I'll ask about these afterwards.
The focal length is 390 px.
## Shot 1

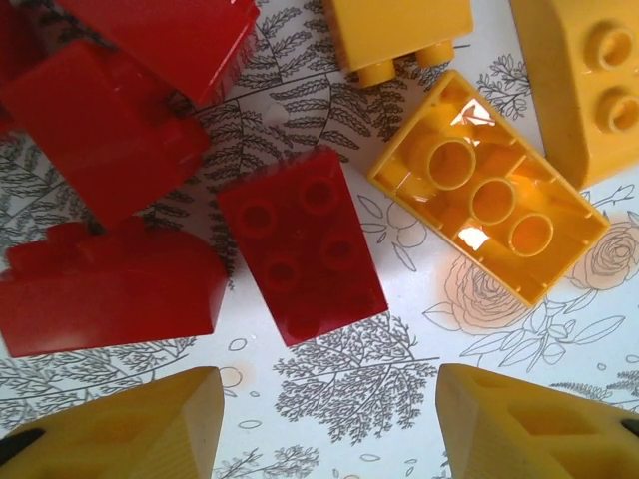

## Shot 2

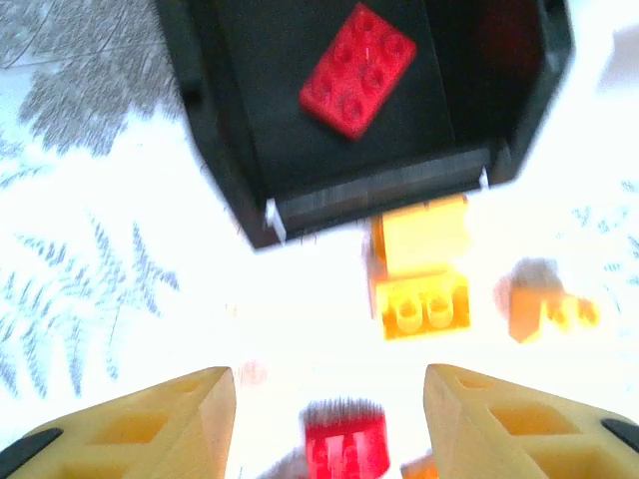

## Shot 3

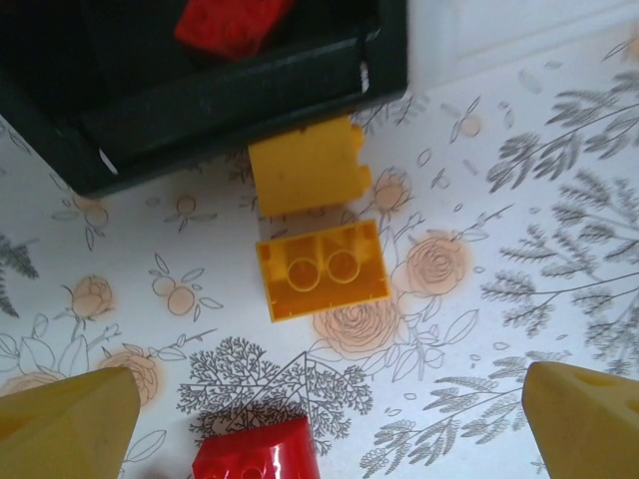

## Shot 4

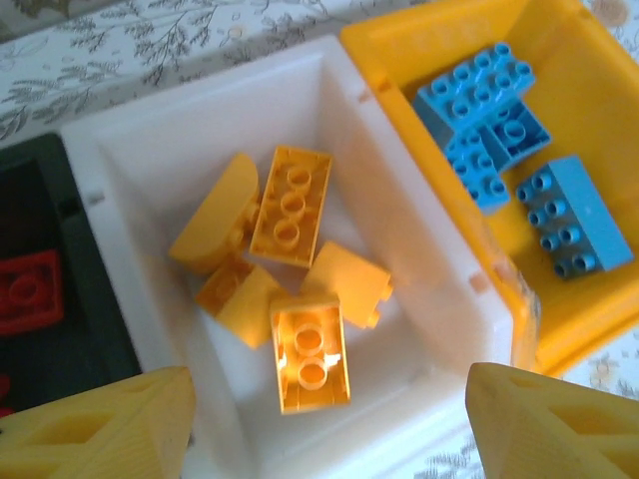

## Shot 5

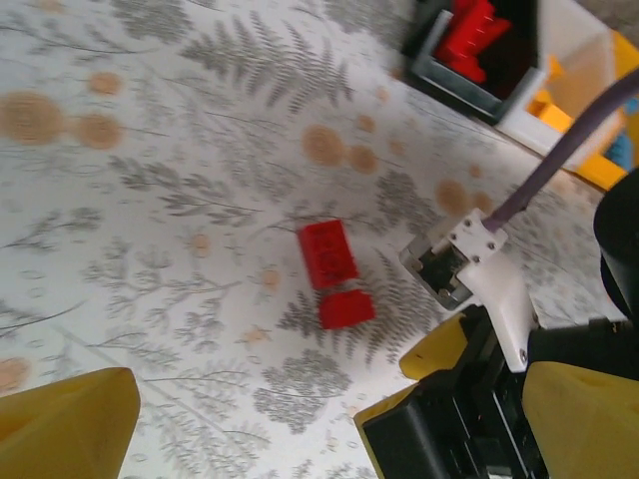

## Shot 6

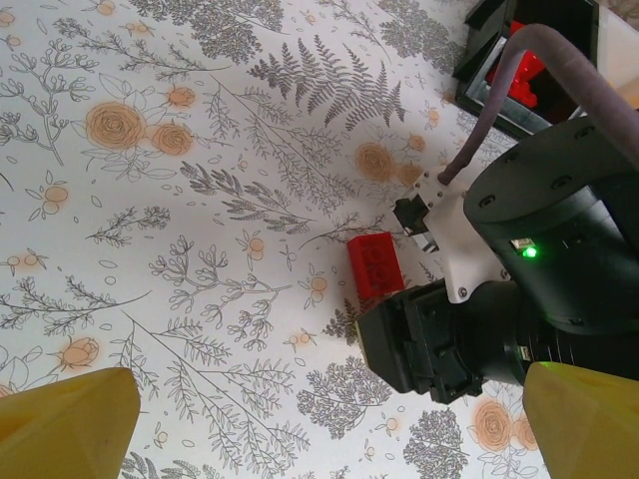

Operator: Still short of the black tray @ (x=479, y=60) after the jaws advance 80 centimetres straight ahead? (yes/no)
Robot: No
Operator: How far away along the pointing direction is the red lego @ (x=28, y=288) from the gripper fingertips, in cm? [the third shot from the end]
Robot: 9 centimetres.
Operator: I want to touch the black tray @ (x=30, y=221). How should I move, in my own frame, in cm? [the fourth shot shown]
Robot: Roughly 13 centimetres left, 0 centimetres up and 9 centimetres forward.
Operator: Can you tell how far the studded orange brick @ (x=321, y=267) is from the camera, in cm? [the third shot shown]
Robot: 15 centimetres or so.
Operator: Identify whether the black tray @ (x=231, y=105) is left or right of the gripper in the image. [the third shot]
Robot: I'm going with left.
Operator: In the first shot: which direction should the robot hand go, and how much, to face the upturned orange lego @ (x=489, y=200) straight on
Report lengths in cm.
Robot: Slide 4 centimetres right and 4 centimetres up.
